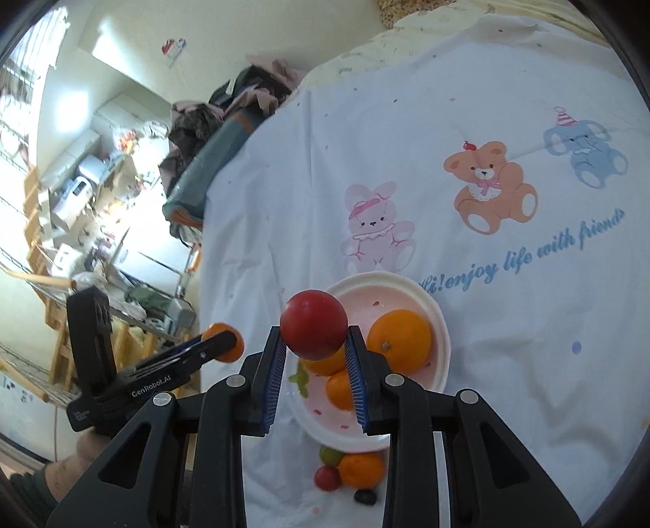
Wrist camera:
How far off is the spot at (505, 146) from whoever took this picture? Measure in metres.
0.219 meters
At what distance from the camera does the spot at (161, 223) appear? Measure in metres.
2.338 meters
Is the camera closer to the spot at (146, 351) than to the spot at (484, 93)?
no
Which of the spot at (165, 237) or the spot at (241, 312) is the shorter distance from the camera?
the spot at (241, 312)
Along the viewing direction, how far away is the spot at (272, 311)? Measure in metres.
0.370 meters
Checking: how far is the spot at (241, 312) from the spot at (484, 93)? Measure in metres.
0.563 meters
